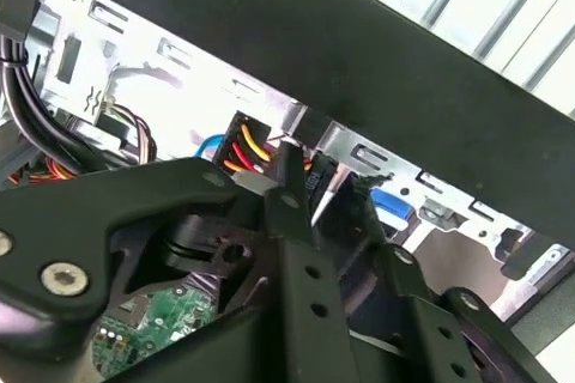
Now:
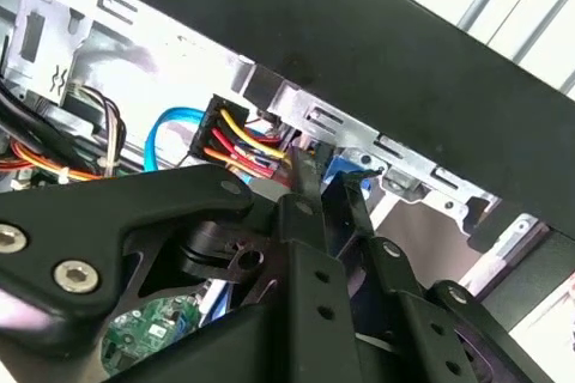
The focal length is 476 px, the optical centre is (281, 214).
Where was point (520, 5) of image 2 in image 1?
[541, 26]
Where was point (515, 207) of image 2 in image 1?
[548, 239]
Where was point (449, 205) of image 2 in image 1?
[483, 234]
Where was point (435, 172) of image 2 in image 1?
[473, 206]
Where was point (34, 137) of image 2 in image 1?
[72, 158]
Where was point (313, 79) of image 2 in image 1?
[363, 122]
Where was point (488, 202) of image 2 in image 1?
[522, 233]
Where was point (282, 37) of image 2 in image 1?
[334, 83]
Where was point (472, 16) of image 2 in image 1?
[494, 36]
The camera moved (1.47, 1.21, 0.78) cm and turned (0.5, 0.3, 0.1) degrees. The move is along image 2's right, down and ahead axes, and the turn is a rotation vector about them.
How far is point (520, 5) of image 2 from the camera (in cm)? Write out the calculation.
In image 1: (541, 26)
Lens distortion: small
Corrected for the turn = (541, 26) rotated by (-0.5, -0.3, -0.1) degrees = (537, 31)
Shift in y = 31 - 5 = 26 px
Pixels from centre = 31 - 214 = -183 px
Depth = (focal length * move down - pixels from centre * move ahead) / shift = (476 * 1.21 - (-183) * 0.78) / 26 = (575.96 - (-142.74)) / 26 = 718.7 / 26 = 27.6 cm
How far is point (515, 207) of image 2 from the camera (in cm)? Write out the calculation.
In image 1: (548, 239)
Lens distortion: small
Corrected for the turn = (548, 239) rotated by (-0.5, -0.3, -0.1) degrees = (545, 243)
Shift in y = 243 - 207 = 36 px
Pixels from centre = 243 - 214 = 29 px
Depth = (focal length * move down - pixels from centre * move ahead) / shift = (476 * 1.21 - 29 * 0.78) / 36 = (575.96 - 22.62) / 36 = 553.34 / 36 = 15.4 cm
